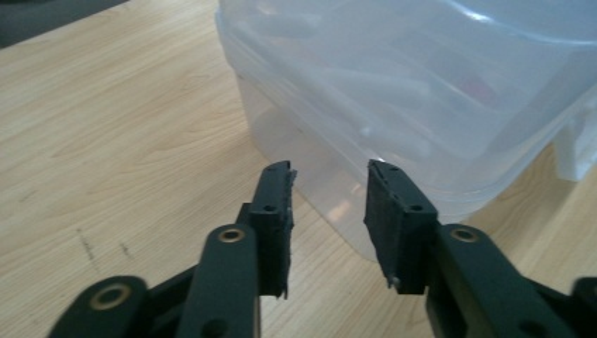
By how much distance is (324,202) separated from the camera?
0.234 metres

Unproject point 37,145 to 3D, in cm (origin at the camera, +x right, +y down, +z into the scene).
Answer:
(-22.7, -2.0, 26.3)

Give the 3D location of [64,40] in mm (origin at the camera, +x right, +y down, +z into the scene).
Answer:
(-263, -145, 340)

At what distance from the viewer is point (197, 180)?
24.9 cm

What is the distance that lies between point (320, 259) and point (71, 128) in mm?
250

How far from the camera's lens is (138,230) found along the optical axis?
22.6 centimetres

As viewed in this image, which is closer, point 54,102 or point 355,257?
point 355,257

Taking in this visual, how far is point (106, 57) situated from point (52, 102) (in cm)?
7.3

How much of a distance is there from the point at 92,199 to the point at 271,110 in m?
0.158

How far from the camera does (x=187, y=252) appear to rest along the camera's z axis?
0.714ft

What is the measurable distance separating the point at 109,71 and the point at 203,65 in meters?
0.097

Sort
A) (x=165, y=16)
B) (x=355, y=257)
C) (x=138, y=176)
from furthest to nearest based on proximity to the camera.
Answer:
1. (x=165, y=16)
2. (x=138, y=176)
3. (x=355, y=257)

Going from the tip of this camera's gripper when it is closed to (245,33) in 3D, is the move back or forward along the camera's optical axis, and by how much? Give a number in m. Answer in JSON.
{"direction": "forward", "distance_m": 0.071}

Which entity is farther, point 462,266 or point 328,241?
point 328,241

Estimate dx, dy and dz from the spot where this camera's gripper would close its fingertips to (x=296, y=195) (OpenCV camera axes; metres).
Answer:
(-0.011, 0.015, 0.131)

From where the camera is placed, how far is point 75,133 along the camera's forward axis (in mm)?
271

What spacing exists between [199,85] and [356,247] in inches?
8.58

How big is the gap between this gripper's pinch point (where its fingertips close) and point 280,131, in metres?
0.119

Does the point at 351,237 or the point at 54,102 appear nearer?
the point at 351,237

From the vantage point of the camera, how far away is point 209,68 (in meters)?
0.320

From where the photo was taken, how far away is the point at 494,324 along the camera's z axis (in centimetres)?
4.8

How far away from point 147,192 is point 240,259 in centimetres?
20.8

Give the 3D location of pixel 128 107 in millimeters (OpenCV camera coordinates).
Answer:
(-160, -58, 288)

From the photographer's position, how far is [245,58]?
184mm

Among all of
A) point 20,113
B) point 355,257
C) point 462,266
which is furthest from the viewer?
point 20,113

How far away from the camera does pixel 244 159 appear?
260mm

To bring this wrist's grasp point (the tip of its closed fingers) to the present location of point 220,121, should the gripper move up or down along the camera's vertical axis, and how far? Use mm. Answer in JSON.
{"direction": "up", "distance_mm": 50}
